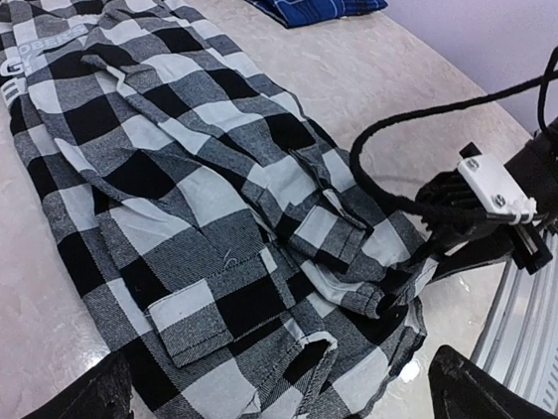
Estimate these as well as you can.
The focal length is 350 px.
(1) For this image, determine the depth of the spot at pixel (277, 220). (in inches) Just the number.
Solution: 9.5
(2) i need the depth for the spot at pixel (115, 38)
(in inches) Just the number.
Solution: 11.9
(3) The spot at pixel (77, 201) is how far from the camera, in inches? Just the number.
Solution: 8.4
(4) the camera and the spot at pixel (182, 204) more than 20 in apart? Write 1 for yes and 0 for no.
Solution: 0
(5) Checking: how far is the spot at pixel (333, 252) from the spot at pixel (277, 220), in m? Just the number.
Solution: 0.044
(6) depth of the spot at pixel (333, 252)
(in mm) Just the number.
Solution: 239
